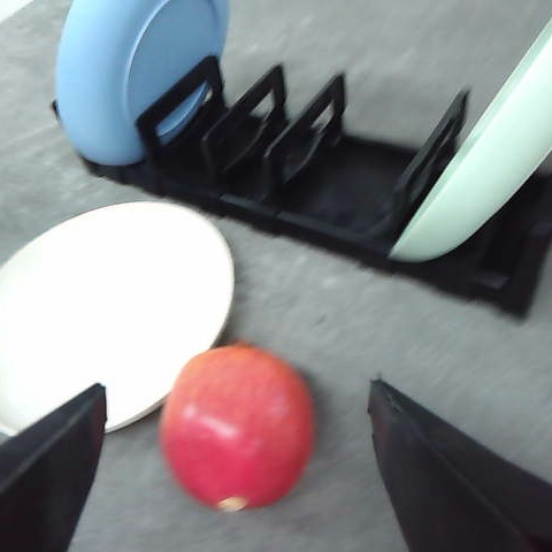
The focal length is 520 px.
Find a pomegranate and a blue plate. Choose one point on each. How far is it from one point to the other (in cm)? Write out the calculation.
Pomegranate: pixel (238, 414), depth ≈ 23.8 cm
Blue plate: pixel (125, 51), depth ≈ 35.6 cm
Difference in the image plane ≈ 23.0 cm
Depth difference = 35.6 - 23.8 = 11.8 cm
Distance = √(difference in the image plane² + depth difference²) = √(23.0² + 11.8²) = 25.9 cm
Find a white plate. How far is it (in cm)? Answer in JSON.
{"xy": [120, 292], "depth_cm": 40.3}
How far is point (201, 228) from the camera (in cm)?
39.1
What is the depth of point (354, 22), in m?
0.584
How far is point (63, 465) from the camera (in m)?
0.099
